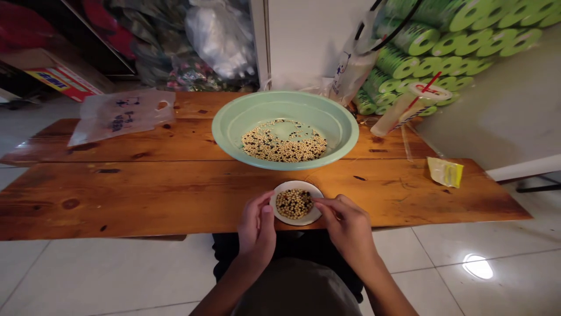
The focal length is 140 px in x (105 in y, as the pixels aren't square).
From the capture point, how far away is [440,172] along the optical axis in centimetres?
38.3

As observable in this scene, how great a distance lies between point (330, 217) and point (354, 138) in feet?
0.737

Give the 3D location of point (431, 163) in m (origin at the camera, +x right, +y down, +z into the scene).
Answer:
(0.430, 0.015, 0.403)

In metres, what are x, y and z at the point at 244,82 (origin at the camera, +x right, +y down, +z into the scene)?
(-0.270, -0.690, 0.929)

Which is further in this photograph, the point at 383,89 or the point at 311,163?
the point at 383,89

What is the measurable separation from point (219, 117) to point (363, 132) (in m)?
0.445

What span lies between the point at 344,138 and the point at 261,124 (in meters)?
0.268

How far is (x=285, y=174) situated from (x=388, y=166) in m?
0.299

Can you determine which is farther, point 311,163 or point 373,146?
point 373,146

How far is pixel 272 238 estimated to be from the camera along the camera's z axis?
191mm

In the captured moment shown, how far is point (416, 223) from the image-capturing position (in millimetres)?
306

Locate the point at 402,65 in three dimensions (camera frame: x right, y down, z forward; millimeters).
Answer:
(294, -311, 343)

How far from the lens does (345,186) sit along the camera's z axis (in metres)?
0.351

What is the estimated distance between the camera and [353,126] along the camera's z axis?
1.103 feet

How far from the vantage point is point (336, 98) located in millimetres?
512

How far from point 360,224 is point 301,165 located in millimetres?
145

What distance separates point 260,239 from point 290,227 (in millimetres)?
129

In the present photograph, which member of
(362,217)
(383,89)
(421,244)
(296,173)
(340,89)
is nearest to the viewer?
(362,217)

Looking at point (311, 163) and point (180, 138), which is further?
point (180, 138)

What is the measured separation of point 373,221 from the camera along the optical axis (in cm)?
30.2

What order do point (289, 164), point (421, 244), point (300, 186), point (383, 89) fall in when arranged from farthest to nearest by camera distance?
point (421, 244) > point (383, 89) > point (300, 186) > point (289, 164)

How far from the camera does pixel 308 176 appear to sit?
1.184 ft

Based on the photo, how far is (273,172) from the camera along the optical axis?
0.364 meters
